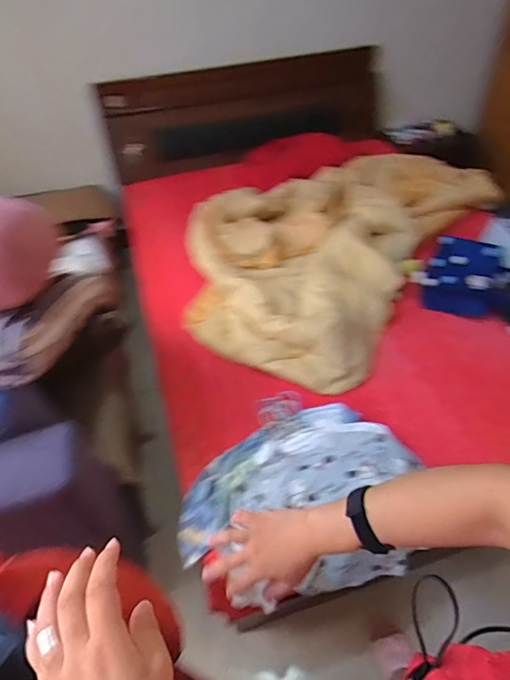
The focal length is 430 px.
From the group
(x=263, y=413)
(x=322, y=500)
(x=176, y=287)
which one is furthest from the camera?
(x=176, y=287)

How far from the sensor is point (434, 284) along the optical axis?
5.036ft

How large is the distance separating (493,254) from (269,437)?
1141mm

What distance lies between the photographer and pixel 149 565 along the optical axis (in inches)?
50.10

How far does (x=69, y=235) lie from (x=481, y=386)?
1.782m

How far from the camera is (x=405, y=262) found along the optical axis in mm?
1714

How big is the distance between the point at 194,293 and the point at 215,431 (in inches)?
24.18

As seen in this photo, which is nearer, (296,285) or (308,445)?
(308,445)

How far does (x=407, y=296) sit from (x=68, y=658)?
1.473 metres

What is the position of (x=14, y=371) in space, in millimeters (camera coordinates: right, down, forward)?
(-444, 58, 786)

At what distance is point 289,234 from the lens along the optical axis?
1.912 metres

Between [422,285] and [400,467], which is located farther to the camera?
[422,285]

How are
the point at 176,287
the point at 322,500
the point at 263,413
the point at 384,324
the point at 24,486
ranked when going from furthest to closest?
1. the point at 176,287
2. the point at 384,324
3. the point at 263,413
4. the point at 322,500
5. the point at 24,486

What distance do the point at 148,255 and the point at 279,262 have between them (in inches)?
23.26

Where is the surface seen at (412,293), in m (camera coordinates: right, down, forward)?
(0.570, -0.166, 1.553)

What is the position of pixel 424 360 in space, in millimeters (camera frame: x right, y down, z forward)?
(530, 63, 1348)

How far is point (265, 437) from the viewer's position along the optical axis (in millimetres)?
1091

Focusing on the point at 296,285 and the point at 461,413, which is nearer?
the point at 461,413

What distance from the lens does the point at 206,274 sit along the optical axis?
1.644 m

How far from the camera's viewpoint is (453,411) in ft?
4.046

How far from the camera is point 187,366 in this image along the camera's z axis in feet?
4.281

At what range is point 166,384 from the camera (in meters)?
1.269

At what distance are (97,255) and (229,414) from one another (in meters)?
1.151
